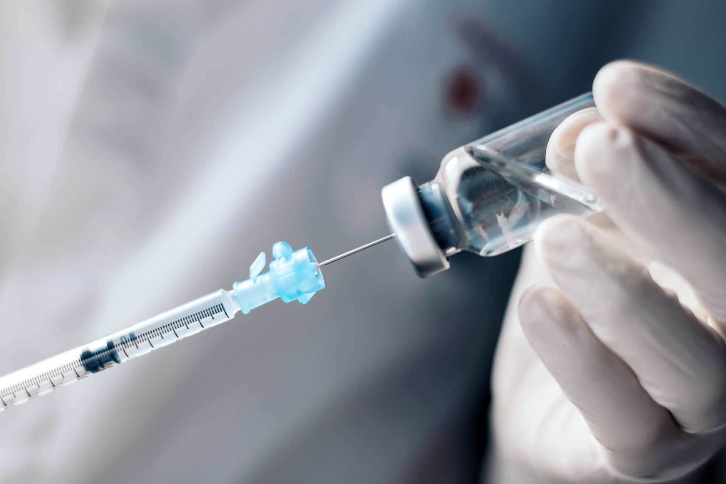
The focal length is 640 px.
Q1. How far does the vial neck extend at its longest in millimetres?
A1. About 16 millimetres.

